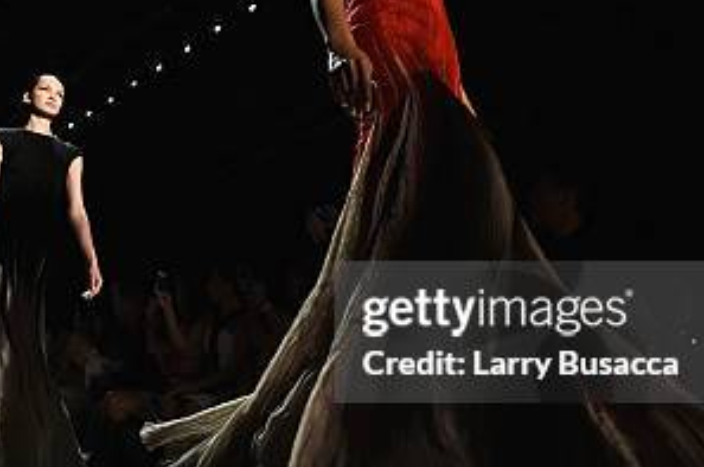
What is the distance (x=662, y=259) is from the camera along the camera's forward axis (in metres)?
5.40

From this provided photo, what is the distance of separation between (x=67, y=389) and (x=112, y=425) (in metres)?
1.07

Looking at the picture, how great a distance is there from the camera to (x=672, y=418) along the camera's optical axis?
6.19 ft

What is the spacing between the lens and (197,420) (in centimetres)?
230

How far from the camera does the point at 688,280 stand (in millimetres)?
4901

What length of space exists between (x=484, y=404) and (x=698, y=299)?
3193mm

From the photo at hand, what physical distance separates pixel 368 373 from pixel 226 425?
46 centimetres

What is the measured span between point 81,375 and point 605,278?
4.76m

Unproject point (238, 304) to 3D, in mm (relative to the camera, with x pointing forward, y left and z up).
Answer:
(6206, 828, -515)

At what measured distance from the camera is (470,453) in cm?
178

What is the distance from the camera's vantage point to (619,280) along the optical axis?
14.9 feet

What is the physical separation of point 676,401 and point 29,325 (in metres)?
2.81

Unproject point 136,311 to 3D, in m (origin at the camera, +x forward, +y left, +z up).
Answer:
(7.02, 1.80, -0.66)

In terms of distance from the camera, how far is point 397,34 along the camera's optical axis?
7.23ft

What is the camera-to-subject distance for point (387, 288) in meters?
1.95

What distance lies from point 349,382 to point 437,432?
199 mm

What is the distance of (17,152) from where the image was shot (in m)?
3.78

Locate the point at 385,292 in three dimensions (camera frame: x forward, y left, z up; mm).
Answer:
(1943, -68, -129)
